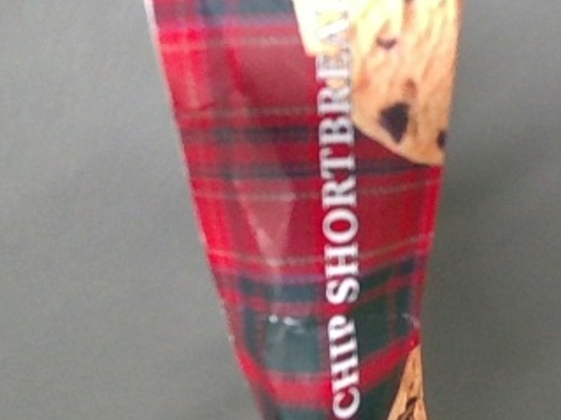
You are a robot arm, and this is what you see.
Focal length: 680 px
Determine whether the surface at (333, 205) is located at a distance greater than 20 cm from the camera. No
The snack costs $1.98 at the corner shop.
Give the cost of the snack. $1.98
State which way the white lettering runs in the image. Vertically, from bottom to top
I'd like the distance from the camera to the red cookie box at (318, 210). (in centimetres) 10.6 cm
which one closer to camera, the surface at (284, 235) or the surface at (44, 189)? The surface at (284, 235)
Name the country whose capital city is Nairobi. Nairobi is the capital of Kenya.
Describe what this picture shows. A shiny red and dark green tartan package of chip shortbread, with pictures of cookies on it, is seen against a plain grey background.
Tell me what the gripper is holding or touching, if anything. Nothing visible; no gripper in view
